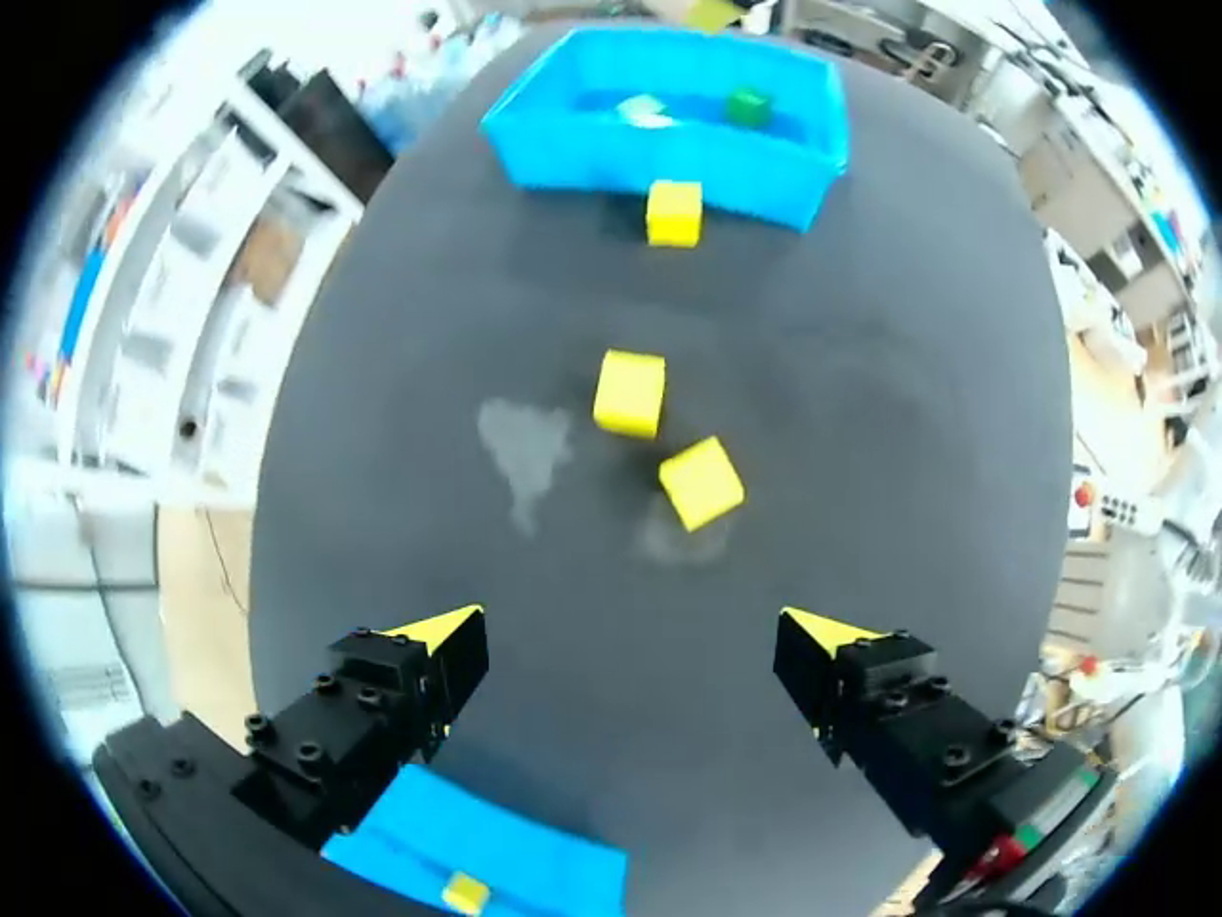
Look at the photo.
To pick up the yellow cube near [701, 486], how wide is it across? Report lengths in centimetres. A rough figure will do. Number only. 3
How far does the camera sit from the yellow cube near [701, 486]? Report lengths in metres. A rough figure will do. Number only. 0.18
